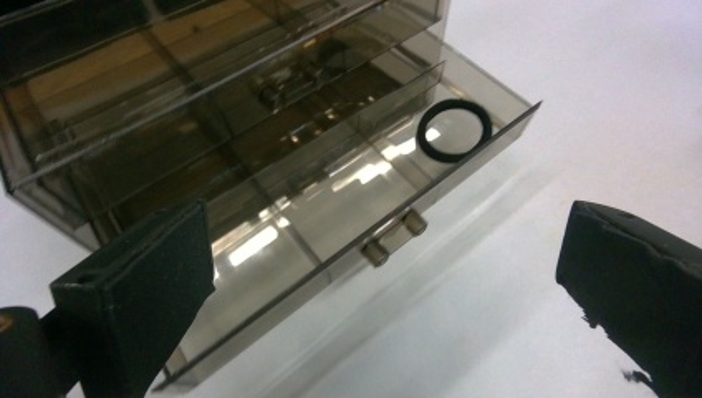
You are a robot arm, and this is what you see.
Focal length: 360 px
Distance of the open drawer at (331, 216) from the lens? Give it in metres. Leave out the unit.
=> 0.234
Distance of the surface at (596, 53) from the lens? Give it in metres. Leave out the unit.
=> 0.311
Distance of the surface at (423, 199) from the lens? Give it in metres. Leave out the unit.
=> 0.178
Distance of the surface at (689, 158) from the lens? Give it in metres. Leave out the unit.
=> 0.247
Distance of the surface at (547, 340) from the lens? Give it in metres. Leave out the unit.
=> 0.189
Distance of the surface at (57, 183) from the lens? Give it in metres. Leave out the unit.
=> 0.136
